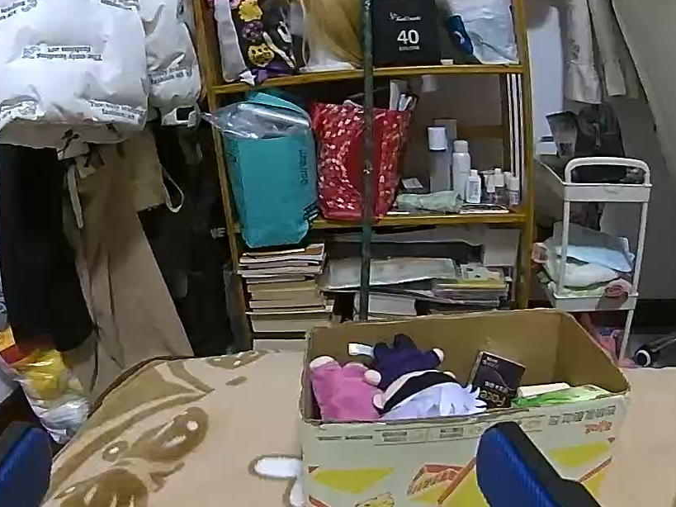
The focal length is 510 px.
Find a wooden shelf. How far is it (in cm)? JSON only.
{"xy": [465, 219], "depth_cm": 103.2}
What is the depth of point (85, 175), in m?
1.007
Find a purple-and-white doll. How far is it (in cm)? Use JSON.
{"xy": [417, 381], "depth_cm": 37.0}
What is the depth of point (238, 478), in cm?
42.5
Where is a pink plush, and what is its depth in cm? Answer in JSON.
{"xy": [342, 394], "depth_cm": 38.9}
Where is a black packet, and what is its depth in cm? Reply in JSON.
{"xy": [497, 381], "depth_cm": 41.1}
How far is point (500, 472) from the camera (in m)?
0.093
